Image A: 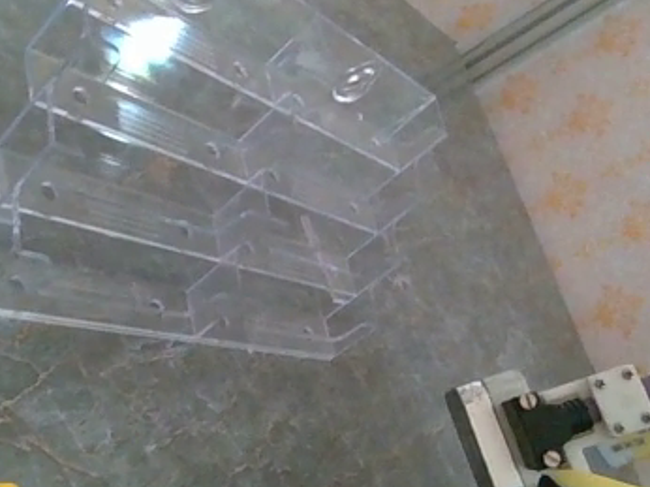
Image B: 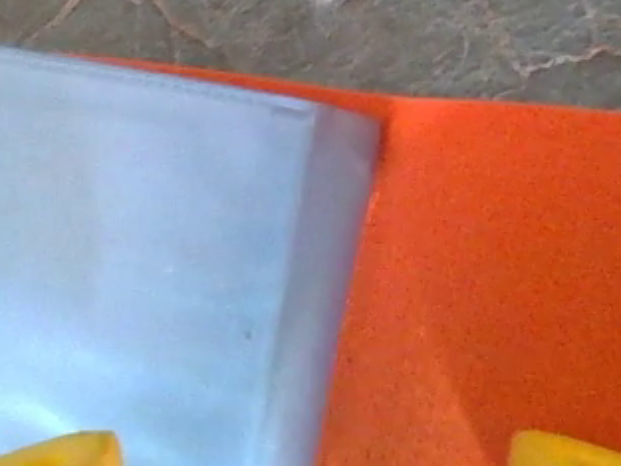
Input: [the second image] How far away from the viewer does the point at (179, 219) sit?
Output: Roughly 0.108 metres
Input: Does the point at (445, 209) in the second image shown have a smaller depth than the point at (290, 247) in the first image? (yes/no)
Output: Yes
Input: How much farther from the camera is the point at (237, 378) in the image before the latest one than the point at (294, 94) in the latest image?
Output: 0.176 metres
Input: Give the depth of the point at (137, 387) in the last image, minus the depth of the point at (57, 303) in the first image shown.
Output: -0.141 metres
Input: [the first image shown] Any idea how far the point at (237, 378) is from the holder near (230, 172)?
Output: Roughly 0.088 metres
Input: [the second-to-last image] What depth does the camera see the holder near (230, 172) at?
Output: Roughly 0.289 metres
